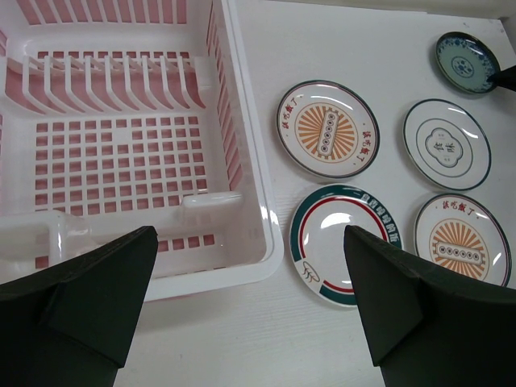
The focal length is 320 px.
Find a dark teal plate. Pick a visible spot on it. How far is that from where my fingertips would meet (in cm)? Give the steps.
Where the fingertips would meet: pixel (247, 232), depth ≈ 14.9 cm
Dark teal plate: pixel (466, 62), depth ≈ 65.3 cm
Forward = object depth - fingertip depth = 65.3 - 14.9 = 50.4 cm
Right of the fingertips ≈ 43.7 cm
Down from the fingertips ≈ -30.0 cm
Distance = sqrt(forward^2 + right^2 + down^2) = sqrt(50.4^2 + 43.7^2 + (-30.0)^2) = 73.1 cm
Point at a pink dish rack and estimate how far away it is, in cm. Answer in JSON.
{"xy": [130, 126], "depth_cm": 44.2}
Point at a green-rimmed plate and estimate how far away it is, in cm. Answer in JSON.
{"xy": [334, 207], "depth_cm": 48.5}
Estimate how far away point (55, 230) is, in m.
0.297
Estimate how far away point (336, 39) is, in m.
0.597
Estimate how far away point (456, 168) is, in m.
0.560
